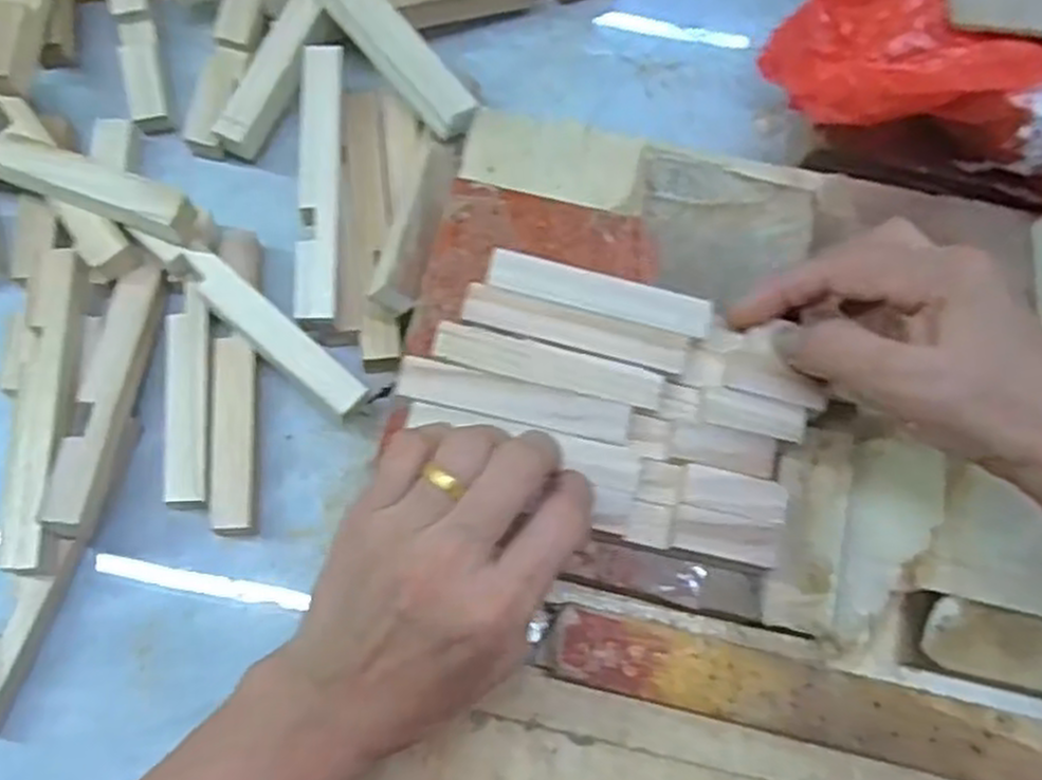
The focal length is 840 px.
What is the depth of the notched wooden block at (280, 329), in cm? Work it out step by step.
Edge pixels: (181, 253), (357, 409)
Physical span ≈ 11.0 cm
Span in the image = √((357 − 181)² + (409 − 253)²) = 235 px
Distance = focal length × physical span / span in the image = 840 × 11.0 / 235 = 39.3 cm
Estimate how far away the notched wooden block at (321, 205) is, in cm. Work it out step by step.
Edge pixels: (322, 44), (315, 328)
Physical span ≈ 14.1 cm
Span in the image = √((322 − 315)² + (328 − 44)²) = 284 px
Distance = focal length × physical span / span in the image = 840 × 14.1 / 284 = 41.7 cm
